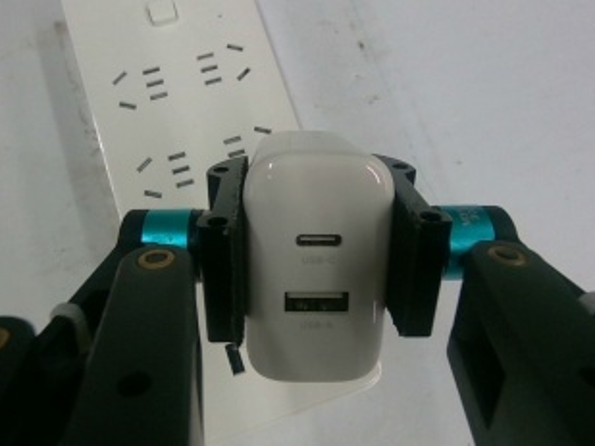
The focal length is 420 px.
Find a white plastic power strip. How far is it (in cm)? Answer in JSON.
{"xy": [183, 85], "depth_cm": 18.8}
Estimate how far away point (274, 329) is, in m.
0.10
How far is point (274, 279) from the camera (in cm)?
9.6
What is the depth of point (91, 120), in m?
0.21
